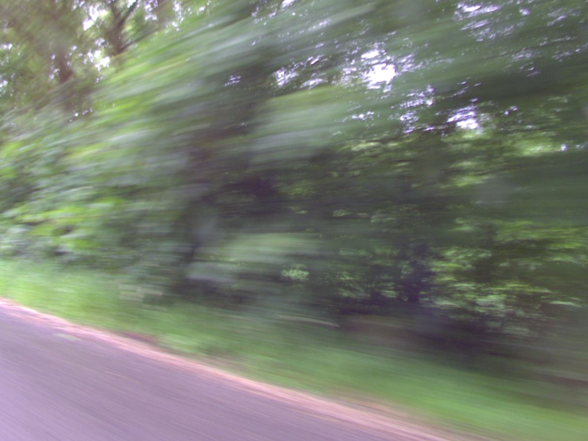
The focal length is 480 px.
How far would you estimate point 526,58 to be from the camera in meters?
2.67

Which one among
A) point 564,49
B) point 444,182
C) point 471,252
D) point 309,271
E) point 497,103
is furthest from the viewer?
point 444,182

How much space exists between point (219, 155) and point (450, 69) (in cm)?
224

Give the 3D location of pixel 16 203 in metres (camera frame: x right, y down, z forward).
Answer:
(-7.08, -0.42, 11.62)

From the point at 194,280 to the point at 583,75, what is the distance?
23.1ft

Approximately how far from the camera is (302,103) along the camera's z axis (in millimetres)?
4085

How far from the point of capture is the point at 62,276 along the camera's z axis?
8714mm

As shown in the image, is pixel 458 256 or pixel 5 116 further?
pixel 5 116

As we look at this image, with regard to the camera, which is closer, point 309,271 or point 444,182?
point 309,271

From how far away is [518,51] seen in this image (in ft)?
8.90

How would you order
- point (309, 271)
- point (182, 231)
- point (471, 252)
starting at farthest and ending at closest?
point (309, 271), point (182, 231), point (471, 252)

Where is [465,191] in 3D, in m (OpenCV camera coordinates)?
(1.91, -0.32, 5.51)

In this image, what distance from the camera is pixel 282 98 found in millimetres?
4040

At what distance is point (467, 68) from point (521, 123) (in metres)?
0.69

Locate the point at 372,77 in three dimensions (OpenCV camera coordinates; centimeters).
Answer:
(49, -87, 300)

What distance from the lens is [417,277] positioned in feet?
15.6

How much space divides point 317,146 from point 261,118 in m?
0.90

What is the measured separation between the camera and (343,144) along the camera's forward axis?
126 inches

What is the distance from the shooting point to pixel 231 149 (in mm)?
4477

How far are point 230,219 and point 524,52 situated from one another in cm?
393

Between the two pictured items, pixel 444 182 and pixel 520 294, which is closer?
pixel 520 294

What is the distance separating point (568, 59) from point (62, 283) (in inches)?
337

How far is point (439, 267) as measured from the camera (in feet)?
15.0
